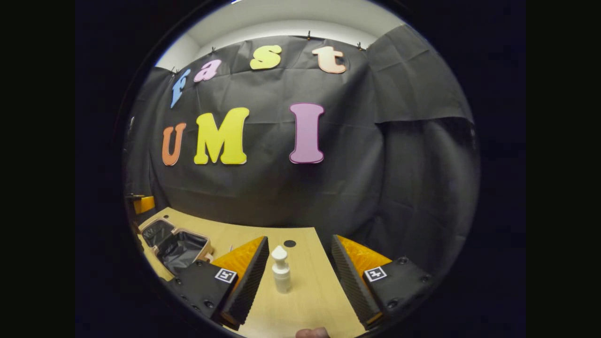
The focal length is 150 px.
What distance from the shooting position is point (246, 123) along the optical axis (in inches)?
26.66

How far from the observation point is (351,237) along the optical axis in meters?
0.870

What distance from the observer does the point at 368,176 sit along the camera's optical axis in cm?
76.5

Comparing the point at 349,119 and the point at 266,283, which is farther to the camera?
the point at 349,119

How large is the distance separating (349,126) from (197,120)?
2.692 ft

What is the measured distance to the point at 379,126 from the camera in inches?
28.60

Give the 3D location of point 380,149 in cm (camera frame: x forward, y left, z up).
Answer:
(74.4, -44.6, 21.0)

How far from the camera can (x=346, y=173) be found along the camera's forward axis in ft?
2.497

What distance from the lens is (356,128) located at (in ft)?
2.348

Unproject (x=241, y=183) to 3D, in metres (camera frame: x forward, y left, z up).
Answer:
(0.736, 0.287, -0.002)

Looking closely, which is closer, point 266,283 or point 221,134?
point 266,283

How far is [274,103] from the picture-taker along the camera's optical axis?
2.168 ft

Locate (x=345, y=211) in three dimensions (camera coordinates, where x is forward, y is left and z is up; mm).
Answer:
(804, -256, -177)

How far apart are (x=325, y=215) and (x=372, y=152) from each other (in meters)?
0.462

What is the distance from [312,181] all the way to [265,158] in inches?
10.10

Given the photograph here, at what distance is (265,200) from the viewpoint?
76.5 cm

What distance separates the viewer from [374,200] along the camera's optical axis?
0.816 meters

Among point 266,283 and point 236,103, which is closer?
point 266,283

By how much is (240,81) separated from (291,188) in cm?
71.8

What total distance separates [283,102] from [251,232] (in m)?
0.758

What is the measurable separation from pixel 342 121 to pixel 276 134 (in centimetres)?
33.9
